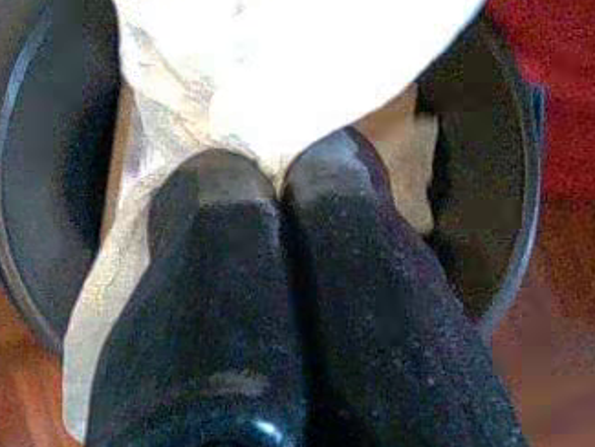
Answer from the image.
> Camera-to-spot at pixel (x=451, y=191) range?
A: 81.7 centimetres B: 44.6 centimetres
B
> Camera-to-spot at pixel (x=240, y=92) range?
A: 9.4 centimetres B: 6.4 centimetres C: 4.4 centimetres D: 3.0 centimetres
A
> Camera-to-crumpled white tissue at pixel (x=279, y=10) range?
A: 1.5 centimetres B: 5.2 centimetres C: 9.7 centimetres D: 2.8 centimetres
C
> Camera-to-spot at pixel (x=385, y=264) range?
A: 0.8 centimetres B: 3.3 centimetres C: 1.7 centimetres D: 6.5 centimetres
D
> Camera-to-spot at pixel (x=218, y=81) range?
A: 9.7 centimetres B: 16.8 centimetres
A
